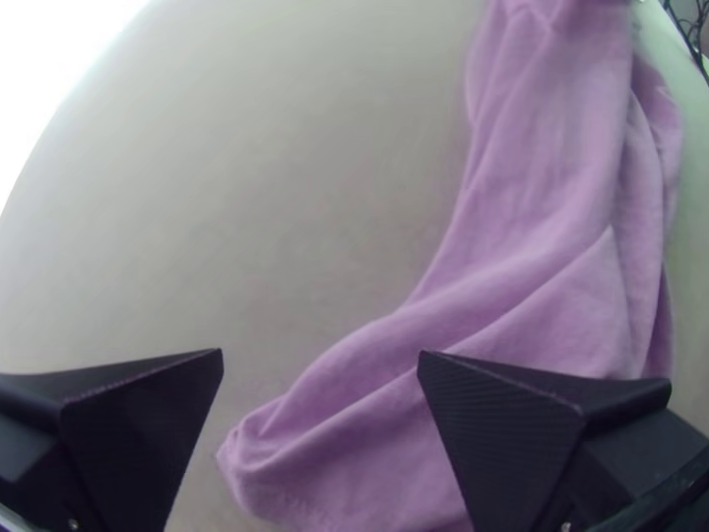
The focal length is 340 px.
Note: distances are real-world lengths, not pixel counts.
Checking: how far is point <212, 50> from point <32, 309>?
approximately 10.8 inches
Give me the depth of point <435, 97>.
approximately 7.1 inches
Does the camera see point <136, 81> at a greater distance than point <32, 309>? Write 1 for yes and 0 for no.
1
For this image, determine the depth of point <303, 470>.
approximately 4.6 inches
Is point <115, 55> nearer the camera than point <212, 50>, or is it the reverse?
point <212, 50>
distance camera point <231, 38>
approximately 9.2 inches
